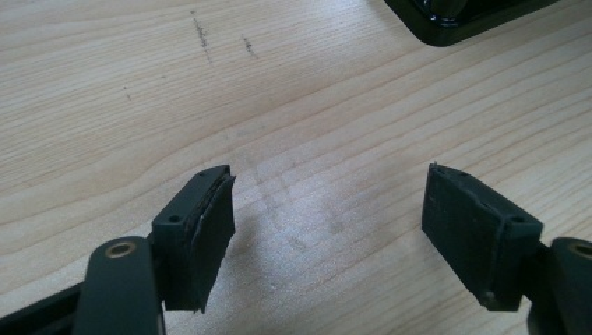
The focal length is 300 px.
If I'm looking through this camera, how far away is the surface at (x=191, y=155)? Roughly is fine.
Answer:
13 centimetres.
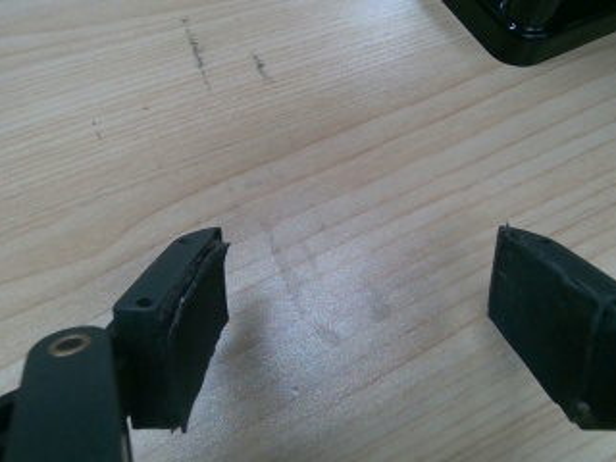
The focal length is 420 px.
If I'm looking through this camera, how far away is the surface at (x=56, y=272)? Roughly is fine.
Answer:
13 centimetres.
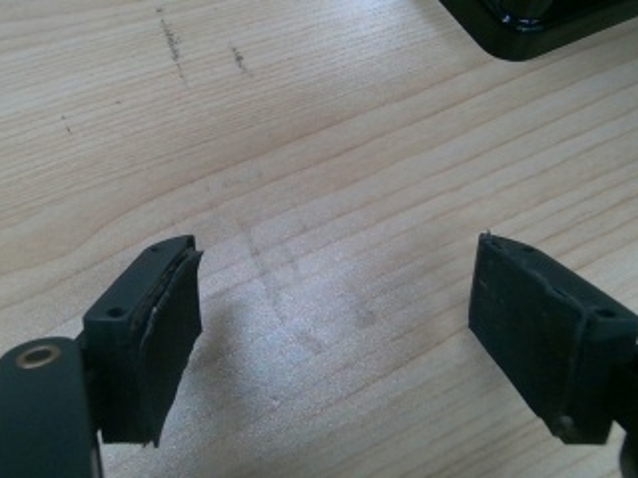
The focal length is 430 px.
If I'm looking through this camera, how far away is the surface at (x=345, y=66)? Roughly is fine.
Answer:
15 centimetres.
